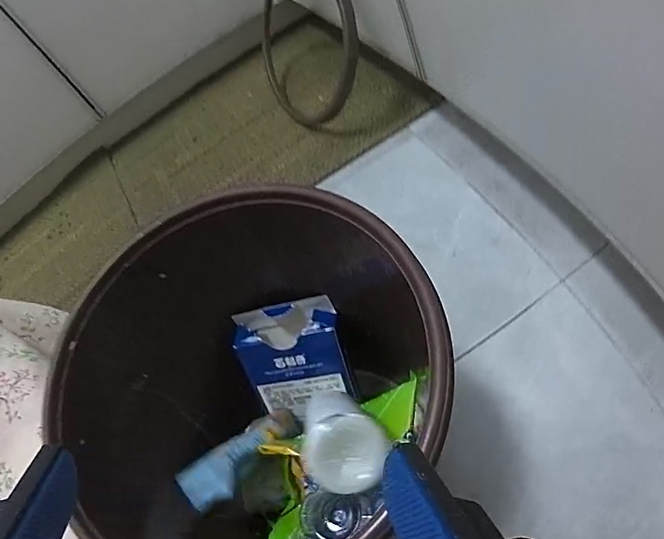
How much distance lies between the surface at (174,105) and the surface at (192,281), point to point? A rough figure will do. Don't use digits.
Six hundred forty-two millimetres.
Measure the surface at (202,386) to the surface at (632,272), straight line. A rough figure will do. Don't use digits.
Four hundred eighty-three millimetres.
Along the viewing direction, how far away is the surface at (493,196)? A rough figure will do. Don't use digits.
Six hundred nineteen millimetres.
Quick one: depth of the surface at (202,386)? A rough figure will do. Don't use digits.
Four hundred thirty-eight millimetres.
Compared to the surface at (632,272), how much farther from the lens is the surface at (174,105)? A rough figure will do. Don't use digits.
Three hundred eighty-nine millimetres.
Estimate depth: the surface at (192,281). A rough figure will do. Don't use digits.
Three hundred eighty-four millimetres.
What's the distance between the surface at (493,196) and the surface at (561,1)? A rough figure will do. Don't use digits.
Three hundred twenty-four millimetres.
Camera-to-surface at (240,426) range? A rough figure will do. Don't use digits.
Four hundred eighty-one millimetres.
